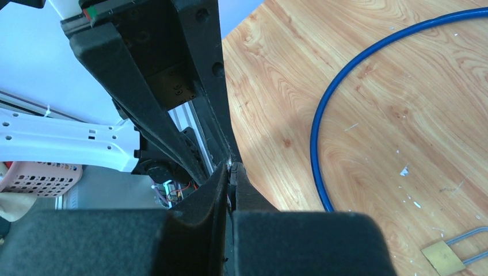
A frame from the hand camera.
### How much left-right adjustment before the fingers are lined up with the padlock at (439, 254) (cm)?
right: 22.2

